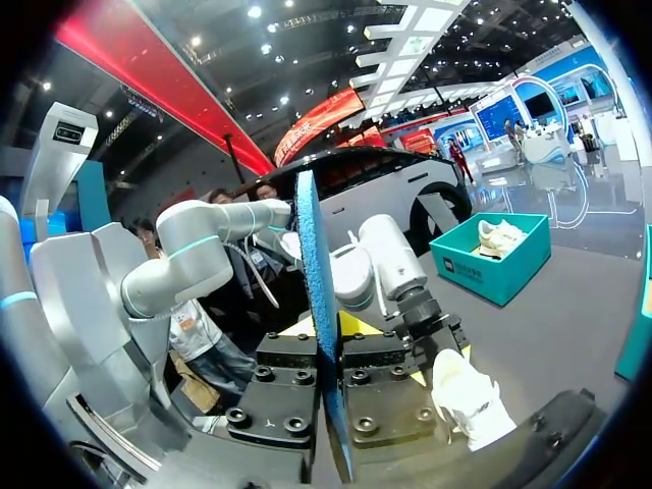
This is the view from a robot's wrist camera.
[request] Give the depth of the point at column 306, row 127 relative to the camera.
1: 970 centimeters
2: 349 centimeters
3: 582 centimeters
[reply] 3: 582 centimeters
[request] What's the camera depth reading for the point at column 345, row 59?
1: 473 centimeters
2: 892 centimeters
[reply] 1: 473 centimeters
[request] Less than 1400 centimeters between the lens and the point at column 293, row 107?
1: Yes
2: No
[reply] 1: Yes
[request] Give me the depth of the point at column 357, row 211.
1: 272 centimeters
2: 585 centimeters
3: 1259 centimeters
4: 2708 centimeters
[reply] 1: 272 centimeters
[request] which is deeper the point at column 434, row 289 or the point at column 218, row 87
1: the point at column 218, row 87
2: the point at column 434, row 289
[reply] 1: the point at column 218, row 87
